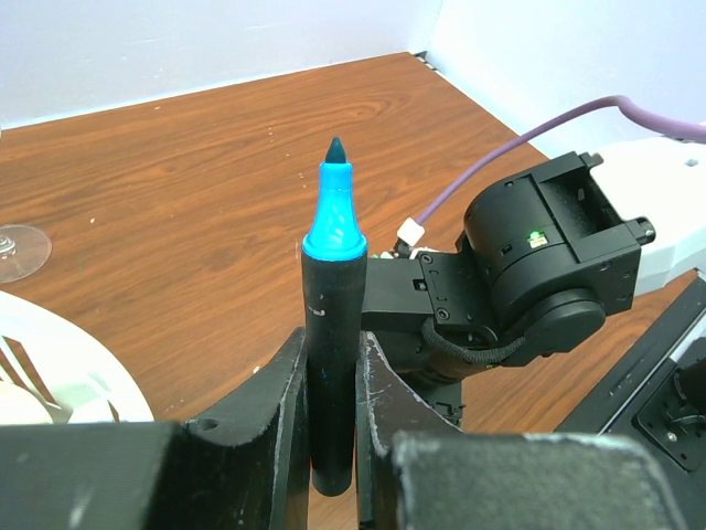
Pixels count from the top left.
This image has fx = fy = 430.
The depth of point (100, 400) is 0.279m.
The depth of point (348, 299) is 0.105m.
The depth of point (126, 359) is 0.411m.
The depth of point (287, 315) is 0.476m.
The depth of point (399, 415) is 0.082m.
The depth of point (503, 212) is 0.216m.
